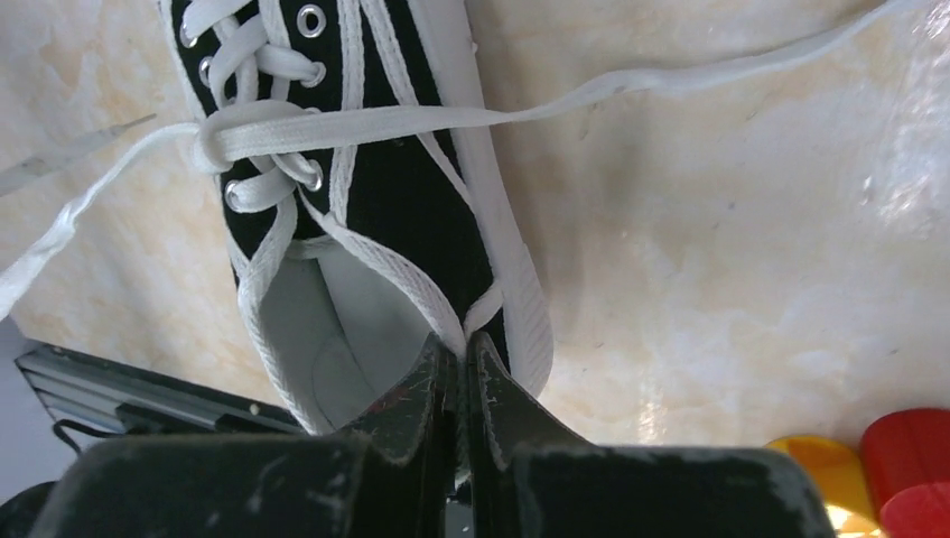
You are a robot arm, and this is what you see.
Scanning the photo from the right edge inward, does the sneaker at (381,258) show up later than the red plastic cylinder at (905,442)? Yes.
Imagine showing someone this image flipped left-to-right; which object would they see farther right, the sneaker at (381,258) or the red plastic cylinder at (905,442)? The sneaker.
With pixel rows counted downward from the top edge, which has the larger row number, the red plastic cylinder at (905,442) or the sneaker at (381,258)? The red plastic cylinder.
